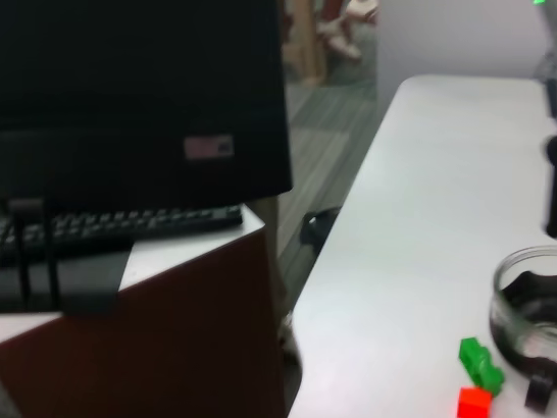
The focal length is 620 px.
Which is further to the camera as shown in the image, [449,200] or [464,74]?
[464,74]

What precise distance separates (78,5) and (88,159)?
16.9cm

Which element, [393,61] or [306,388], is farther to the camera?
[393,61]

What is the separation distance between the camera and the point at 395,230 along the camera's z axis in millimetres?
463

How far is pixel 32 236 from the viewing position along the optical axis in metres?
0.735

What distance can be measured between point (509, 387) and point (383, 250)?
13.6 cm

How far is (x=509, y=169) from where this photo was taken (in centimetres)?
51.3

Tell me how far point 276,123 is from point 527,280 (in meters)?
0.355

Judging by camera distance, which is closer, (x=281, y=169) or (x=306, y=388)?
(x=306, y=388)

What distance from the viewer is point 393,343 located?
376 millimetres

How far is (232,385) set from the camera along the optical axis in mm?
908

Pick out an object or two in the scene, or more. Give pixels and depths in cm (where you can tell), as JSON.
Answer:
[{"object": "keyboard", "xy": [101, 226]}, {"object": "green block", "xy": [479, 364], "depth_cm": 34.3}, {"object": "red block", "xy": [474, 404], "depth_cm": 32.2}]

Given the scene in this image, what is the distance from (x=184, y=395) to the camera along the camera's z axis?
86.2 centimetres

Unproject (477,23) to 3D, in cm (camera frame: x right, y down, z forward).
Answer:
(22.2, -20.7, 69.0)

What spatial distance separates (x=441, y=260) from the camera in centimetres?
43.1

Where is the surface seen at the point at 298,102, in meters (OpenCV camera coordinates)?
(0.071, -0.382, 2.207)

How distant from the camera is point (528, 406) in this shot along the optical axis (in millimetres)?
319

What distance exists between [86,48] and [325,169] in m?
1.243
